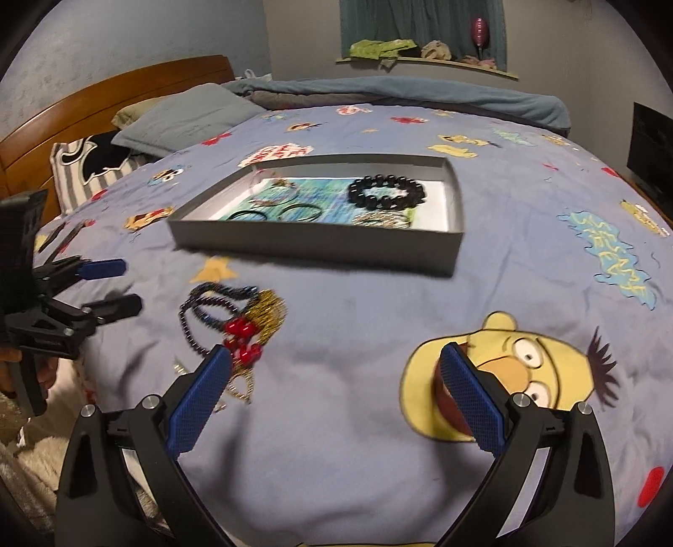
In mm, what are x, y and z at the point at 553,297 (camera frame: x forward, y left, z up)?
(135, -158, -15)

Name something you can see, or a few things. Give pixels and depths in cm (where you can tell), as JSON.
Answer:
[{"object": "black bead bracelet", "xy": [387, 191]}, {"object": "blue cartoon-print bed cover", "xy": [504, 273], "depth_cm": 16.0}, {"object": "grey shallow box", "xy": [311, 244], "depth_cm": 19.5}, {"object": "wooden headboard", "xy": [109, 101]}]

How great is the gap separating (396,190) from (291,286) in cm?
18.6

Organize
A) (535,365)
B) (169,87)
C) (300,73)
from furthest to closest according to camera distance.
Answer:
1. (300,73)
2. (169,87)
3. (535,365)

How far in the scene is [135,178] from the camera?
0.601m

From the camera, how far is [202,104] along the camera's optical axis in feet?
2.916

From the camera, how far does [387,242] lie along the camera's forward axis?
172 mm

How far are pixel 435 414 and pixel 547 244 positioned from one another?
19.9cm

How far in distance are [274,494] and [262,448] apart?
0.094 feet

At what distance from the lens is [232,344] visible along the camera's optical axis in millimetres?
166

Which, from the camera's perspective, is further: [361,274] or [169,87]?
[169,87]

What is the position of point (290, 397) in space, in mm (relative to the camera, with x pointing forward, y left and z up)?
(139, 25, -71)

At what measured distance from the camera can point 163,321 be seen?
19.5cm

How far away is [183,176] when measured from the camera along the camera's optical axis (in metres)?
0.497

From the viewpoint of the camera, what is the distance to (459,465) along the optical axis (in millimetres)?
92

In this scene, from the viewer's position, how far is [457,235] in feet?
0.492

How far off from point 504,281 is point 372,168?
0.766 feet

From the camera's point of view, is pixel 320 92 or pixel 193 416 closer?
pixel 193 416
